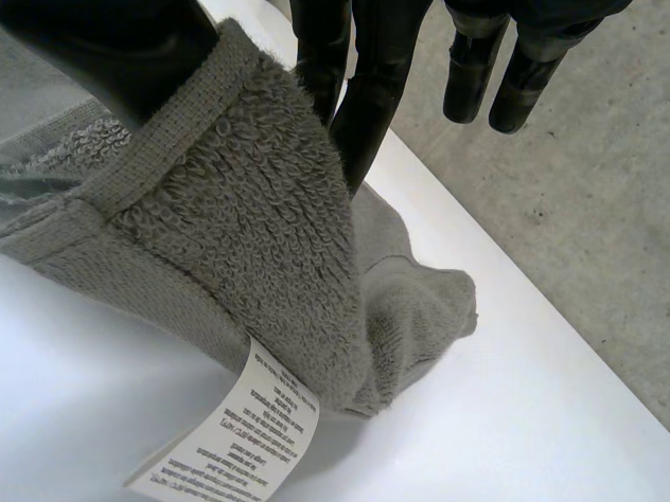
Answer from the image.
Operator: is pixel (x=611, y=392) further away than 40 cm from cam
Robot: yes
